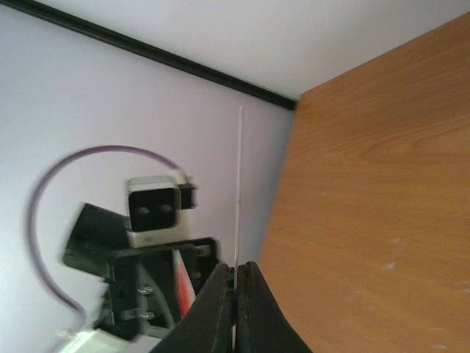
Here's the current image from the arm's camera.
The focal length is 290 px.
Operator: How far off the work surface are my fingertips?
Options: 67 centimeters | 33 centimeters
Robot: 33 centimeters
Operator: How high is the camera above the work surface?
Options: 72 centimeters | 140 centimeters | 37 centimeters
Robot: 37 centimeters
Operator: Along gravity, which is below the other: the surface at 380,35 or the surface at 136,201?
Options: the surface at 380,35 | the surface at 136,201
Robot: the surface at 380,35
